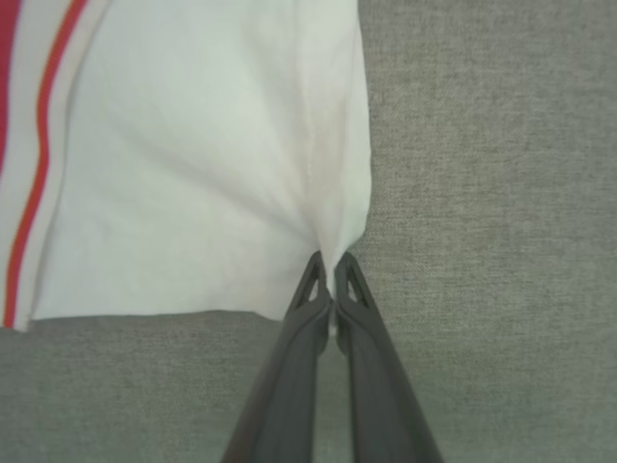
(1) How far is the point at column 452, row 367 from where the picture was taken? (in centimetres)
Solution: About 11.2cm
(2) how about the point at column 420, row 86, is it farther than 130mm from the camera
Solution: Nope
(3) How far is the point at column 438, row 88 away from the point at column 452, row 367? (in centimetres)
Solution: About 9.7cm
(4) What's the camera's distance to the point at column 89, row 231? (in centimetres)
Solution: About 10.6cm
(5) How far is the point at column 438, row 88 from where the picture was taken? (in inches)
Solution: About 3.9in
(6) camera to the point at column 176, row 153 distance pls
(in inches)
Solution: About 3.9in
